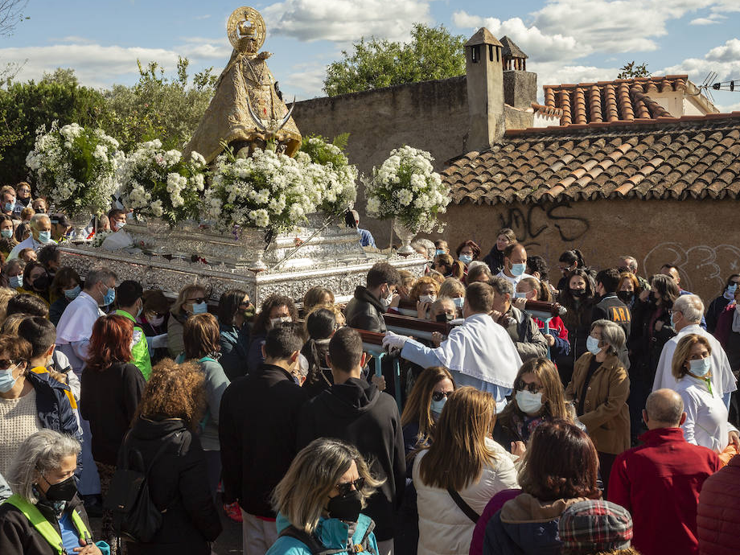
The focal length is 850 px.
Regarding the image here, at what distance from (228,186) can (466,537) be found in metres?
5.65

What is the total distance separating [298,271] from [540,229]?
22.3 ft

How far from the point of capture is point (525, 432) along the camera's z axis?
5083 mm

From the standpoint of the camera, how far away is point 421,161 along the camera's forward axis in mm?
10730

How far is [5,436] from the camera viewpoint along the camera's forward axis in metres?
5.07

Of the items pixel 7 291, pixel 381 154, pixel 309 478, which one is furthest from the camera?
pixel 381 154

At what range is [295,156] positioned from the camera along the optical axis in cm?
1054

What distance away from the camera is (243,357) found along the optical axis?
6688 millimetres

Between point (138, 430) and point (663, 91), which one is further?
point (663, 91)

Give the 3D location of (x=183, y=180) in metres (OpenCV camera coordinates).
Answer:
(-2.05, -1.07, 9.49)

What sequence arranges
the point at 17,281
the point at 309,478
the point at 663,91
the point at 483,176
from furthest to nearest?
the point at 663,91 → the point at 483,176 → the point at 17,281 → the point at 309,478

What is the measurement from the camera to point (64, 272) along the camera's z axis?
325 inches

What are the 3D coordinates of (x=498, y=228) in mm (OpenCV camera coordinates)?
(2306, -889, 15302)

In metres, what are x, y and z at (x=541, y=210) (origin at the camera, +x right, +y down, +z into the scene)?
(3.00, -1.17, 14.88)

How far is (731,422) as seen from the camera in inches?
309

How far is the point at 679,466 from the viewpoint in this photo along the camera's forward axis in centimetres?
420

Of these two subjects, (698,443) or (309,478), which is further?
(698,443)

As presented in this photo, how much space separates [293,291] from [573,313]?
3098 millimetres

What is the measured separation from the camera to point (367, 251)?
1056 centimetres

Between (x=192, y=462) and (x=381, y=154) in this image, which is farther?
(x=381, y=154)

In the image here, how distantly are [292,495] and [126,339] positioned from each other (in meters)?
2.90

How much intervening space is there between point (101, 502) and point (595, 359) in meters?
3.80

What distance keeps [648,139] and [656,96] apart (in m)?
15.3
